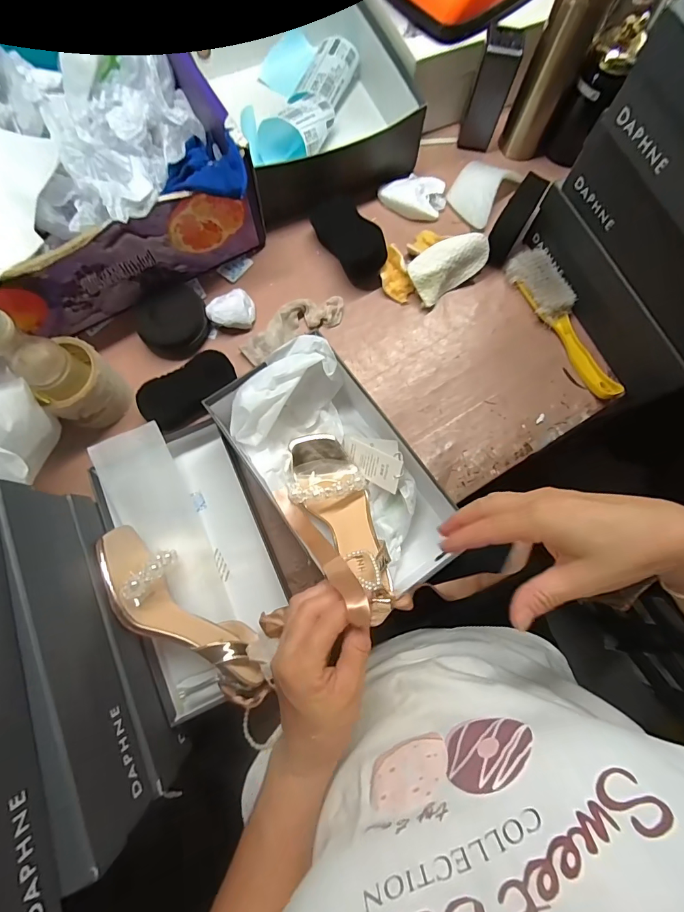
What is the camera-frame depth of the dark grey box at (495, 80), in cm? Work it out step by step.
Opposite edges: (509, 28), (473, 151)
Actual size across the view ≈ 18.1 cm
Apparent size = √((509 − 473)² + (151 − 28)²) = 128 px
Focal length ≈ 410 px
Depth = focal length × actual size / apparent size = 410 × 18.1 / 128 = 58.0 cm
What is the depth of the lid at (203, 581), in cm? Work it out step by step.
Opposite edges: (124, 432), (219, 703)
Actual size across the view ≈ 34.1 cm
Apparent size = √((219 − 124)² + (703 − 432)²) = 287 px
Depth = focal length × actual size / apparent size = 410 × 34.1 / 287 = 48.7 cm
